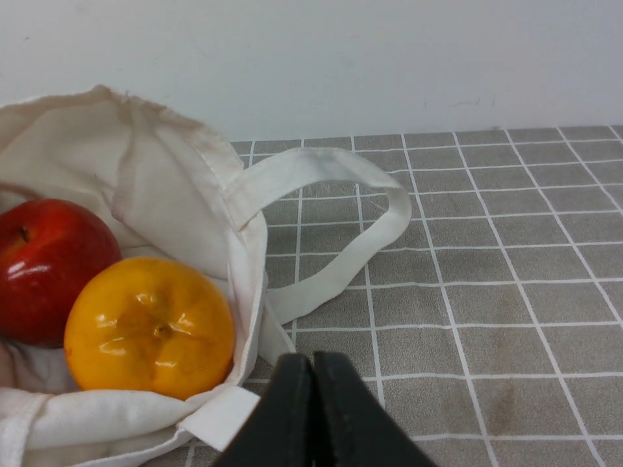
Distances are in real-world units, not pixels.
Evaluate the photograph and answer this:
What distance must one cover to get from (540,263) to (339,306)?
128 millimetres

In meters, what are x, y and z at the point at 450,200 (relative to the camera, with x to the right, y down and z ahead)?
(0.097, -0.023, 0.419)

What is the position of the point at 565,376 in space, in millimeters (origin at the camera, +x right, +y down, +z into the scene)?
(123, 69, 292)

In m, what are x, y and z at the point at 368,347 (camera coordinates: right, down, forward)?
(0.029, 0.059, 0.304)

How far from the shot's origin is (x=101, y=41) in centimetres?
47.3

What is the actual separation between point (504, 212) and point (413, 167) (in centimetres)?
8.0

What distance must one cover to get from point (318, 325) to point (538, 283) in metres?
0.13

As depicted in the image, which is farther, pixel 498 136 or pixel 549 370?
pixel 498 136

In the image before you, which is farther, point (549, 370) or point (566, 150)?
point (566, 150)

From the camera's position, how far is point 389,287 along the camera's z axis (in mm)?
343

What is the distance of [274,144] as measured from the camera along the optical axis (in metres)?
0.50

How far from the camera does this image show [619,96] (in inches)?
19.44

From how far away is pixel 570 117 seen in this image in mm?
506

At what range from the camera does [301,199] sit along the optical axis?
0.42 meters

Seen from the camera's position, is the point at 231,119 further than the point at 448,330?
Yes

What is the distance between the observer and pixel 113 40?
47.2cm

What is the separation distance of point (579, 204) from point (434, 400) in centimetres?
21.1

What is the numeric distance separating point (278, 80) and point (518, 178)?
205mm

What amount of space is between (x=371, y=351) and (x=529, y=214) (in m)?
0.17

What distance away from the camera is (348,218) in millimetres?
406

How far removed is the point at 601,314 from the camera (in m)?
0.33
